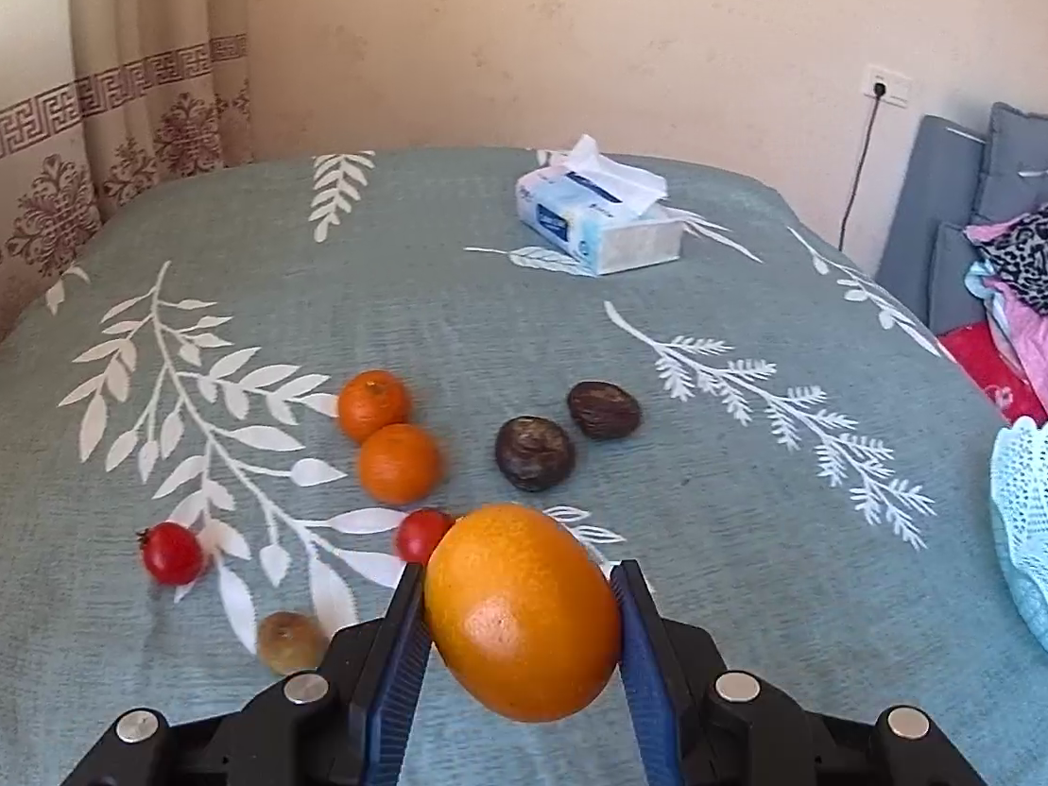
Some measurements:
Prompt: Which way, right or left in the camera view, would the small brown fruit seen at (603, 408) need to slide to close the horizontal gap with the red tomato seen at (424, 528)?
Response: Left

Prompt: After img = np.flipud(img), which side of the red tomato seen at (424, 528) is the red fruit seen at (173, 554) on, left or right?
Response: Left

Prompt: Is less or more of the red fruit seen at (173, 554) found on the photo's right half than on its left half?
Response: Less

